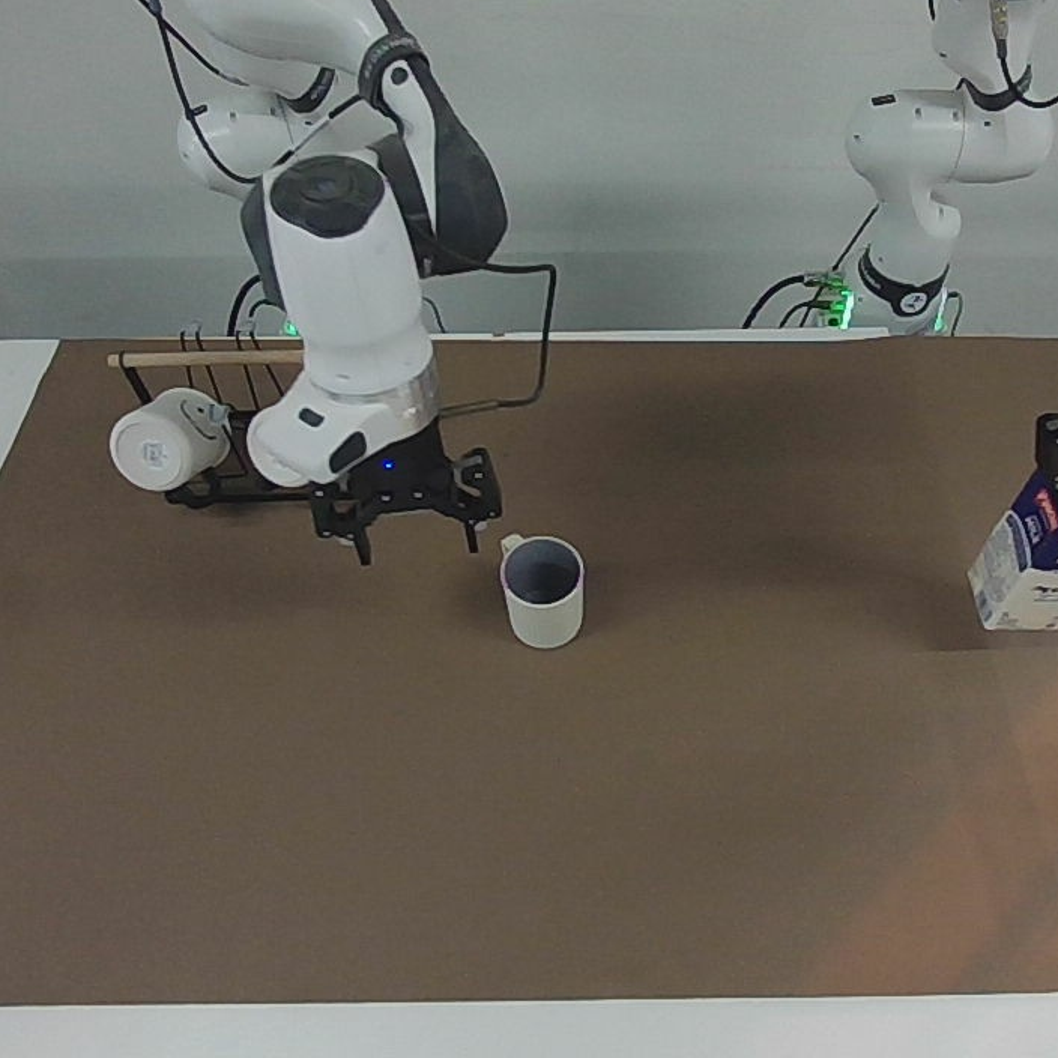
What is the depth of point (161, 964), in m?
0.79
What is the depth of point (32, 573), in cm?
101.5
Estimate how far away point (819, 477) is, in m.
1.12
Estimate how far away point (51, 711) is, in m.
0.92
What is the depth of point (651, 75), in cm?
159.7
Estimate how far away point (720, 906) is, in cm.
82.7
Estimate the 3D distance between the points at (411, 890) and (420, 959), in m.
0.06
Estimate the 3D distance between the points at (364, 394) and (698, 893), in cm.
53.2
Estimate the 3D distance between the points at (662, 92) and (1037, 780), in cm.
128.1
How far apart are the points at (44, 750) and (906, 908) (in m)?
0.83
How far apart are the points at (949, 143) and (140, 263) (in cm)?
155.3
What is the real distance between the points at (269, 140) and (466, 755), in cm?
74.0
